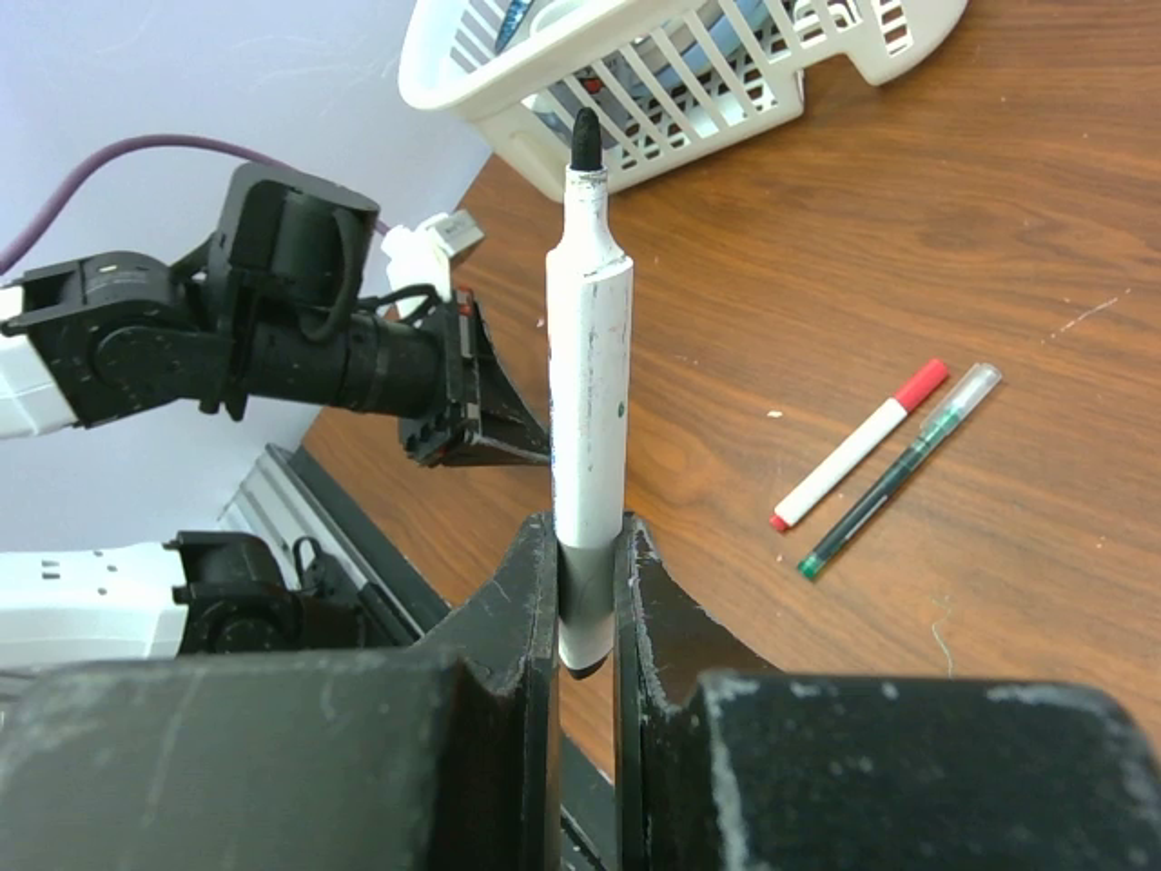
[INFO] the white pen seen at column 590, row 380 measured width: 1.2 cm
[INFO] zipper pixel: Not in the image
